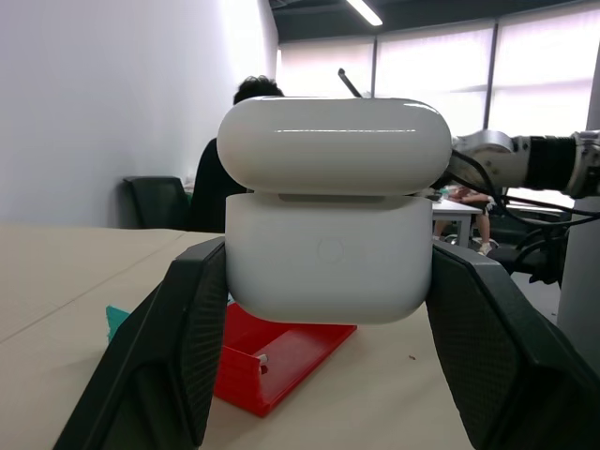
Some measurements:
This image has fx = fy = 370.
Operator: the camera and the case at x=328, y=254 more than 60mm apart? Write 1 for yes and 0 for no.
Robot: 1
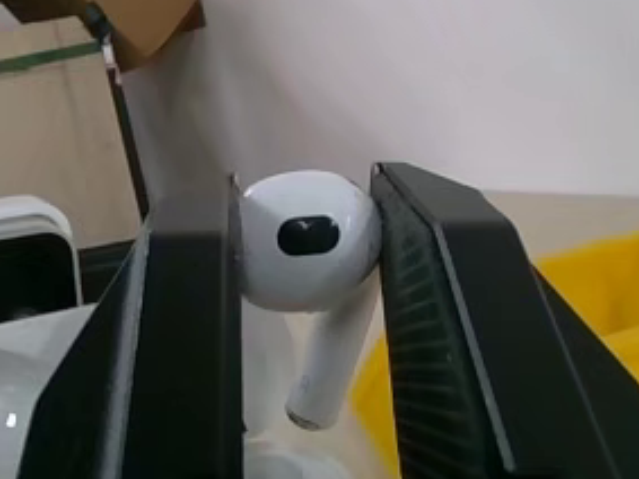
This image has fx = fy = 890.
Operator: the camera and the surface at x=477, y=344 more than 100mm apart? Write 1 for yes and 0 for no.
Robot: 0
